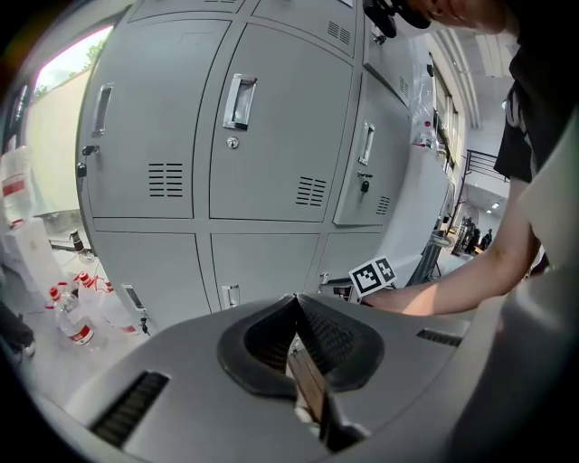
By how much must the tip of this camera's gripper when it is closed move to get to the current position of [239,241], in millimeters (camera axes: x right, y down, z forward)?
(-121, -27, 176)

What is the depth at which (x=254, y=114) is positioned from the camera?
19.5cm

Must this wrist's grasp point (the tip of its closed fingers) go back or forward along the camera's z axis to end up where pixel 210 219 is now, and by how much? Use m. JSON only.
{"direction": "forward", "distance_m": 0.134}

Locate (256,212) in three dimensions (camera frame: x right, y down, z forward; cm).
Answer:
(-7.1, -3.7, 27.4)

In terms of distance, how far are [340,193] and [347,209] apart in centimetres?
4.9

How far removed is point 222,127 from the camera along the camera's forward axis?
18.7 centimetres

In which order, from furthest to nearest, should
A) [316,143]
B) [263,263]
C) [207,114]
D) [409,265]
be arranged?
[409,265], [263,263], [316,143], [207,114]

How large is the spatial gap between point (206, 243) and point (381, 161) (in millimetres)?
498

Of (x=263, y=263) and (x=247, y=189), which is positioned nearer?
(x=247, y=189)

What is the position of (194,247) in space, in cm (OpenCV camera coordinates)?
(-20.5, 3.7, 25.2)

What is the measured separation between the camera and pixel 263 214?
282mm

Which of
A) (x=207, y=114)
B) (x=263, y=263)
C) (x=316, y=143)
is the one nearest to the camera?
(x=207, y=114)

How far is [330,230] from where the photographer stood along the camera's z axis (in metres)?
0.367

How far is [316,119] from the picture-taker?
23.4cm

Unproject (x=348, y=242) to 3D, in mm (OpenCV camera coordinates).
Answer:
(185, 41, 419)

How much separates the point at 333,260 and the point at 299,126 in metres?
0.382

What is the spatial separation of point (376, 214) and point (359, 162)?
0.202 metres

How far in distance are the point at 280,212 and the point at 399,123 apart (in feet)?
1.578

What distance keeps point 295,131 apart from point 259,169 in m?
0.104

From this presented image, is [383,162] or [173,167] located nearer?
[173,167]

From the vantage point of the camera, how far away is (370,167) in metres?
0.320

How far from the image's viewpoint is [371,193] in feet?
1.183

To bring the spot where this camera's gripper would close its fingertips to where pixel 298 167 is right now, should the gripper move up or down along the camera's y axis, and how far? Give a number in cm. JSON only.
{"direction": "up", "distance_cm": 18.2}

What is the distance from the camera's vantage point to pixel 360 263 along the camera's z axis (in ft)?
1.647

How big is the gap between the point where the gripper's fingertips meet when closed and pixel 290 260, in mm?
252

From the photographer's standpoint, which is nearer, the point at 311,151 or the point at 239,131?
the point at 239,131

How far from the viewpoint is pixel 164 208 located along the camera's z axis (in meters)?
0.201
